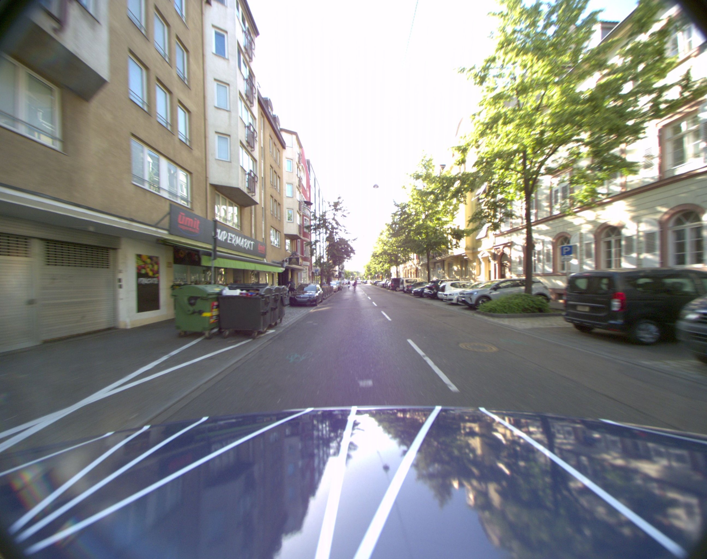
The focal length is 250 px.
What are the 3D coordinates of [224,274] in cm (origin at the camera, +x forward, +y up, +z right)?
(1464, 43, -770)

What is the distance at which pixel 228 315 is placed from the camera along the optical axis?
6.72 meters

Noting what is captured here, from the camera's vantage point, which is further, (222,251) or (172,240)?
(222,251)

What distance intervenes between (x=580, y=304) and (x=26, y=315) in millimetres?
13808

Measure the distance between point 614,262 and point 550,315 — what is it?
5.11m

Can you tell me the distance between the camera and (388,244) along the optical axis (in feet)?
137

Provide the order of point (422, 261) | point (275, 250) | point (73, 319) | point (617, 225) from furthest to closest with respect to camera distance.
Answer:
point (422, 261) > point (275, 250) > point (617, 225) > point (73, 319)

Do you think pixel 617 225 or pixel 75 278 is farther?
pixel 617 225

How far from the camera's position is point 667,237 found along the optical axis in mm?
9868

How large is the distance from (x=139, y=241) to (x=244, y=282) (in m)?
9.42

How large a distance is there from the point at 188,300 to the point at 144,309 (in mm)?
3896

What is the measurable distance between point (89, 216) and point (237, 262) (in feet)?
16.7

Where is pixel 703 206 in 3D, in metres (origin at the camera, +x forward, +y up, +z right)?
(8.75, 2.66, 12.29)

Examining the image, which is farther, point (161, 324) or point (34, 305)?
point (161, 324)

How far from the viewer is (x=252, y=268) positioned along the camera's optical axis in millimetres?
12306

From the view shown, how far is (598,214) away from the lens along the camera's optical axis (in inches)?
494

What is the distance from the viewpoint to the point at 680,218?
9538 millimetres

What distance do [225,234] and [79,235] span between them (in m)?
5.28

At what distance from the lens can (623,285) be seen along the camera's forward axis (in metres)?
5.75

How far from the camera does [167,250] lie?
9763 millimetres

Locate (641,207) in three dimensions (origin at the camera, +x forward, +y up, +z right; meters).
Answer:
(10.63, 3.18, 12.28)

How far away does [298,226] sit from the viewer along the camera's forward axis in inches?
1068

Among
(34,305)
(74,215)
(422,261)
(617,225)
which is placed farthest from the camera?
(422,261)
